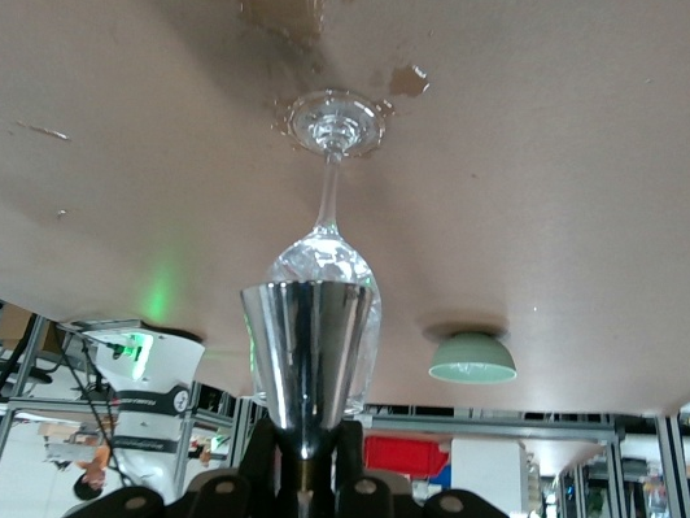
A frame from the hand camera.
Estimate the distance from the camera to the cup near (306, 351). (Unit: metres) 0.142 m
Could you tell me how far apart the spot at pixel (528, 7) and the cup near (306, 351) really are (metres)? 0.225 m
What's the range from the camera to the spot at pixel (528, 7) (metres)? 0.265 m
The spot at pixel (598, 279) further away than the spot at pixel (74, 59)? yes
